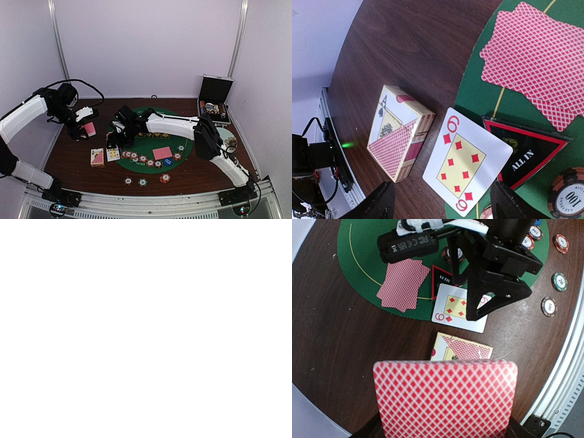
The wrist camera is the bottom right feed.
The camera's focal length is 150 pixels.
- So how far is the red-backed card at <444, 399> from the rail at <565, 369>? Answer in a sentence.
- The rail at <565, 369> lies at a distance from the red-backed card at <444, 399> of about 325 millimeters.
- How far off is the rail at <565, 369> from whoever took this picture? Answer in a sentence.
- Looking through the camera, the rail at <565, 369> is about 247 millimeters away.
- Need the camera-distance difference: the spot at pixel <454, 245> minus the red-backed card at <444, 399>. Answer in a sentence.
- Measured from the camera, the spot at pixel <454, 245> sits behind the red-backed card at <444, 399> by 111 millimeters.
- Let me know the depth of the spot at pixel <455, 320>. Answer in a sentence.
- From where the picture was taken, the spot at pixel <455, 320> is about 247 millimeters away.
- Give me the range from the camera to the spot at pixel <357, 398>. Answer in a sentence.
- Looking through the camera, the spot at pixel <357, 398> is about 265 millimeters away.
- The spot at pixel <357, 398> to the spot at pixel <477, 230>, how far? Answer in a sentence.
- A straight line from the spot at pixel <357, 398> to the spot at pixel <477, 230> would be 338 millimeters long.
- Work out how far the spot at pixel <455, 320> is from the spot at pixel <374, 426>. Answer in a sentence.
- The spot at pixel <374, 426> lies at a distance from the spot at pixel <455, 320> of about 204 millimeters.
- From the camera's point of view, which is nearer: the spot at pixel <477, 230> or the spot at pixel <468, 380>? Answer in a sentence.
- Of the spot at pixel <477, 230> and the spot at pixel <468, 380>, the shallower in depth is the spot at pixel <468, 380>.
